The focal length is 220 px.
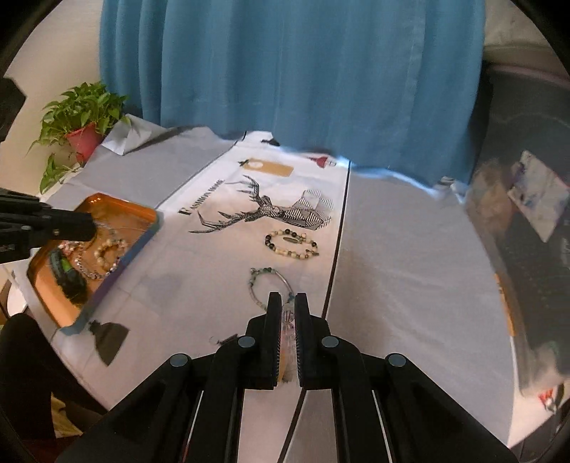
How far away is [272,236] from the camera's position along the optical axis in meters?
0.320

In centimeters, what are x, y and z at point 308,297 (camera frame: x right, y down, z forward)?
(2.7, 6.7, 25.3)

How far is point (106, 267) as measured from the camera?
0.790 ft

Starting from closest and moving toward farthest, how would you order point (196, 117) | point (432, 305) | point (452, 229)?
point (432, 305), point (452, 229), point (196, 117)

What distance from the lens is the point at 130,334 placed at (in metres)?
0.187

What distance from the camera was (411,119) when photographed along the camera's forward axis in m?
0.390

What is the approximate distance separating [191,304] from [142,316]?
6.6cm

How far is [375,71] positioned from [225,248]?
458mm

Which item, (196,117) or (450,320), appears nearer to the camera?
(450,320)

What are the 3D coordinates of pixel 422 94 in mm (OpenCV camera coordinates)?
(312, -335, 344)

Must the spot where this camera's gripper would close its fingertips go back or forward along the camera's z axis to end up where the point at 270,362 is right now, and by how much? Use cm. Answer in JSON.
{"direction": "back", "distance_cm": 6.4}

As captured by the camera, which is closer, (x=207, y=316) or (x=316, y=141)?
(x=207, y=316)

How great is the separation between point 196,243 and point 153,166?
0.339m

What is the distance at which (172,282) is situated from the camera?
24.7cm

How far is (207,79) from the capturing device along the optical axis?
0.502 meters

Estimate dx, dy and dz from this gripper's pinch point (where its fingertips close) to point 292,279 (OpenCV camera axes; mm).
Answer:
(7, 11, 140)

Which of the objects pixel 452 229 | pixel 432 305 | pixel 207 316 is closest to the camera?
pixel 207 316

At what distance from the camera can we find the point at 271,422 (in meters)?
0.149

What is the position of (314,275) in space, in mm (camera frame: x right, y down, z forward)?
(36, 44, 276)

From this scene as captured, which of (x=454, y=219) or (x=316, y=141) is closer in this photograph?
(x=454, y=219)

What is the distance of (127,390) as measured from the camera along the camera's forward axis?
0.141 m

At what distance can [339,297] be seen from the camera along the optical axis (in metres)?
0.255

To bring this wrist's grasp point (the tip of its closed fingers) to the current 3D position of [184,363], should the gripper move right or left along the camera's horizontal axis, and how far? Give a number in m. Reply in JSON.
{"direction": "left", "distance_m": 0.033}

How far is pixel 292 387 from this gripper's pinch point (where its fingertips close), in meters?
0.114

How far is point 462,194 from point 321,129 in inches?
18.14

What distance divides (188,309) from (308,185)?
327 millimetres

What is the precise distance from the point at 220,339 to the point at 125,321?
0.403 ft
